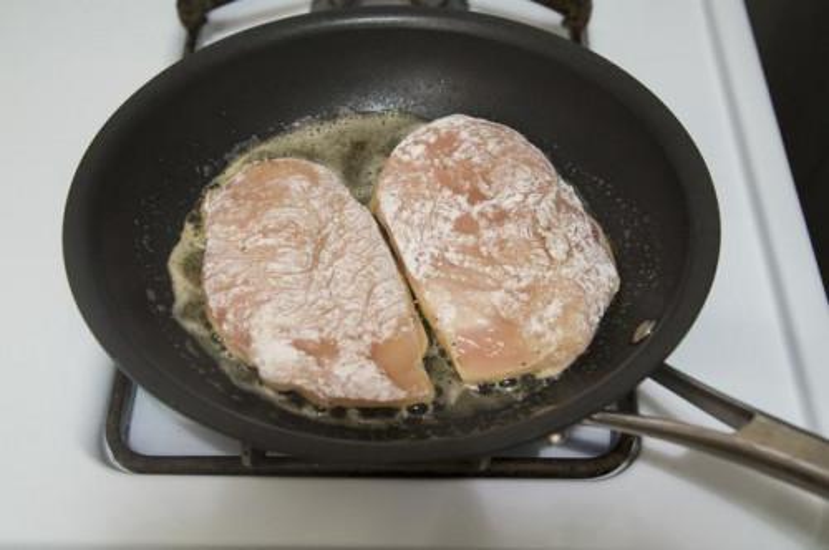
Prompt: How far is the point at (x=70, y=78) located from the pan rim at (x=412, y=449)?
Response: Looks like 0.350 m.

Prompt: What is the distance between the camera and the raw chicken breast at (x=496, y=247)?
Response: Depth: 0.588 m.

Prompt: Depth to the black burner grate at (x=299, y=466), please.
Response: Estimated at 0.535 m.

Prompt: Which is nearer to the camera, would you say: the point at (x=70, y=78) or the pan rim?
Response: The pan rim is nearer.

